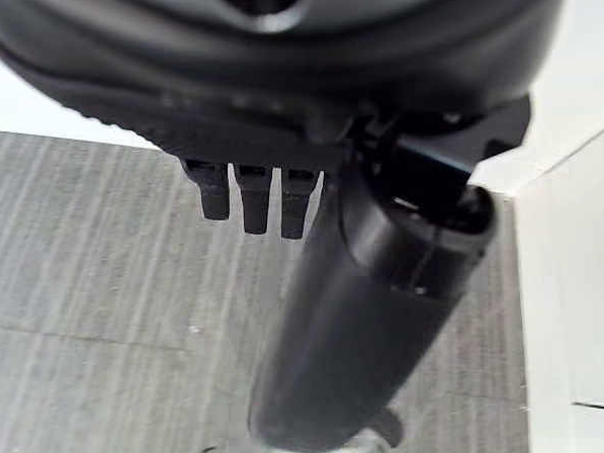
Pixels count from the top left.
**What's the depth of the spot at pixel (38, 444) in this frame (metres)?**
0.536 meters

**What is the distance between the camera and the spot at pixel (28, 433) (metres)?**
0.543 meters

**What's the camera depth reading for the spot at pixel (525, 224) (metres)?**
0.624 meters

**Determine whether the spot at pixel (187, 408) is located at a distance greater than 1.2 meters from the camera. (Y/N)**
N

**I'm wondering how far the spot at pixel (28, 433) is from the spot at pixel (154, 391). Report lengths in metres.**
0.233 meters

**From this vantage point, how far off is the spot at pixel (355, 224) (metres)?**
0.054 meters

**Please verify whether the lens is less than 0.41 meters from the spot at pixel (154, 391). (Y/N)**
N

